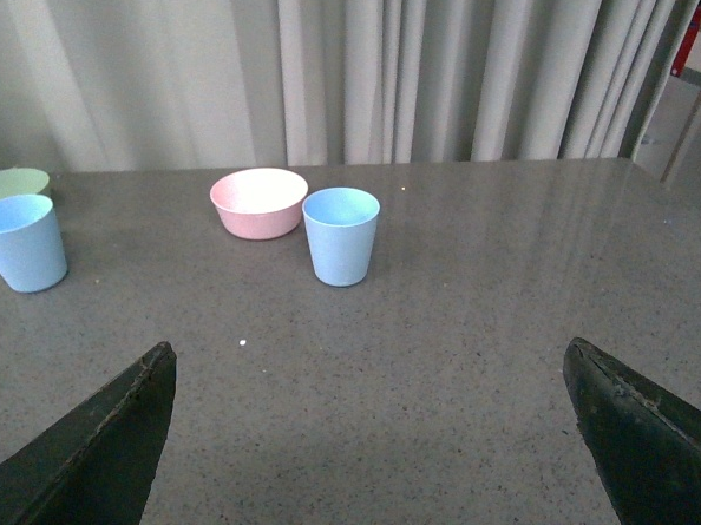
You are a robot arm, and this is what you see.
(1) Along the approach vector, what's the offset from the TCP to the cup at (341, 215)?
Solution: 37.9 cm
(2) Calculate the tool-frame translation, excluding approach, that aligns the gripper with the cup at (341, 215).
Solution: 0.3 cm right and 15.3 cm down
